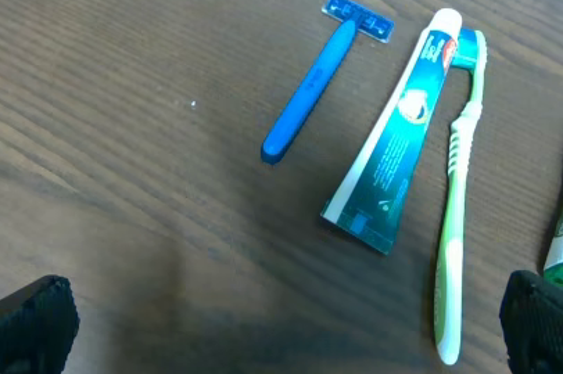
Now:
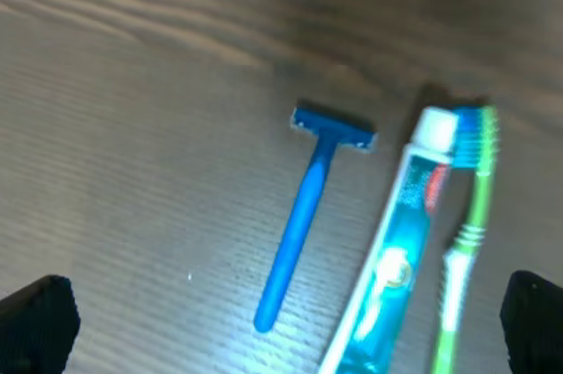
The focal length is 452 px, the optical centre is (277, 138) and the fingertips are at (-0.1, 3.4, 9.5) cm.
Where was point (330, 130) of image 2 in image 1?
[360, 9]
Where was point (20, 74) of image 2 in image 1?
out of view
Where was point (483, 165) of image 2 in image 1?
[480, 62]
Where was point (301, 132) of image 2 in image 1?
[329, 16]
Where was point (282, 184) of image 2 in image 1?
[305, 48]
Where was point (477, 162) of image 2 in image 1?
[475, 60]
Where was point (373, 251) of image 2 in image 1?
[396, 91]
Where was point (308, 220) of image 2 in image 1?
[337, 62]
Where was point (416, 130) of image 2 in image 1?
[433, 19]
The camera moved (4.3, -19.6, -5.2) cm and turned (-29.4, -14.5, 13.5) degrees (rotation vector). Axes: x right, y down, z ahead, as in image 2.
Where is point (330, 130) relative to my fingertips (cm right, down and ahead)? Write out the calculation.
Match in image 1: (360, 9)
Lens distortion: small
Without the rotation = (360, 9) rotated by (29.4, 14.5, -13.5) degrees = (463, -398)
Disparity in y = -398 - 130 = -528 px
Pixels from centre = -398 - 138 = -536 px
Depth = (focal length * move down - pixels from centre * move ahead) / disparity = (452 * (-19.6) - (-536) * (-5.2)) / (-528) = (-8859.2 - 2787.2) / (-528) = -11646.4 / (-528) = 22.1 cm
Right of the camera = (x - centre x) * depth / focal length = (330 - 277) * 22.1 / 452 = 2.6 cm
Down from the camera = (y - centre y) * depth / focal length = (130 - 138) * 22.1 / 452 = -0.4 cm
Offset = (right, down, depth) - fingertips = (2.6, -0.4, 22.1) - (-0.1, 3.4, 9.5) = (2.7, -3.8, 12.6) cm
Would the fingertips close on that exact spot? no
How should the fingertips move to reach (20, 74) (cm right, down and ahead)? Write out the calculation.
Match in image 1: out of view, so can't triangulate
Estimated depth: about 26.0 cm
Right of the camera: about -15.0 cm
Down from the camera: about -3.7 cm
Offset = (right, down, depth) - fingertips = (-15.0, -3.7, 26.0) - (-0.1, 3.4, 9.5) = (-14.9, -7.1, 16.5) cm
Would the fingertips close on that exact spot? no
